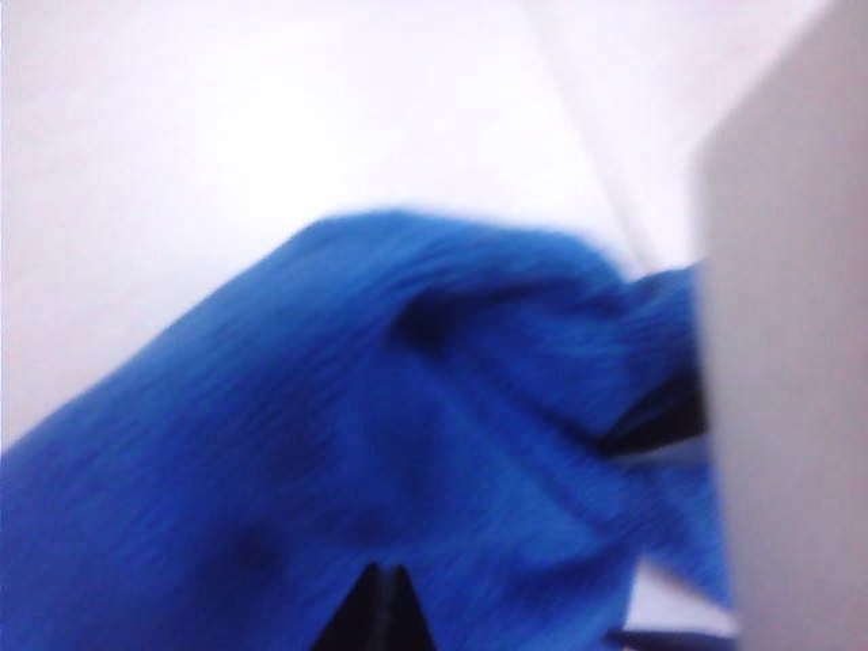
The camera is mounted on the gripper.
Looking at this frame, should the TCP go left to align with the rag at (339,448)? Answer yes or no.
Yes.
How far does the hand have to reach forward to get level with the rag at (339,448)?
Approximately 0.038 meters.
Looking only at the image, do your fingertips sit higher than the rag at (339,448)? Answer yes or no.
No.
